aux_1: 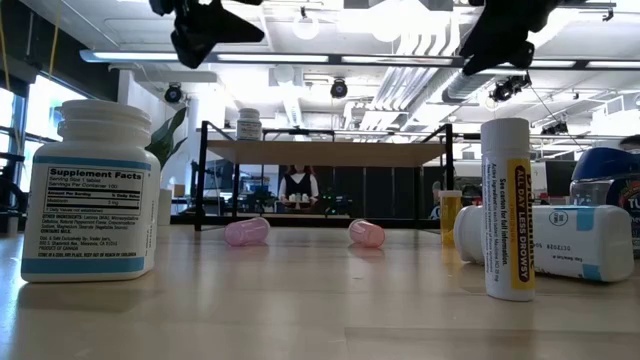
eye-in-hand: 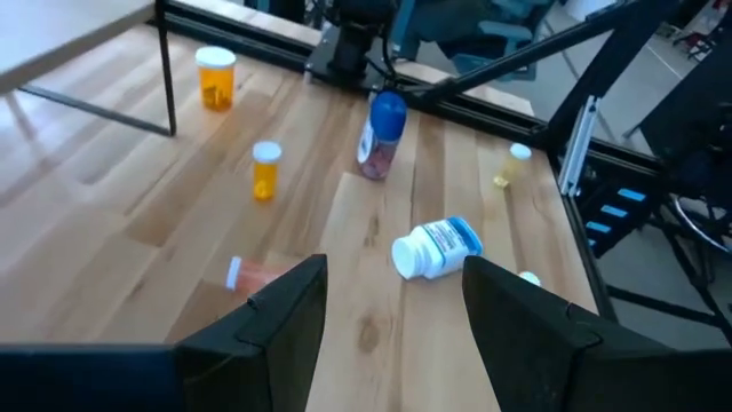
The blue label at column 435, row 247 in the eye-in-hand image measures 2.1 inches across.
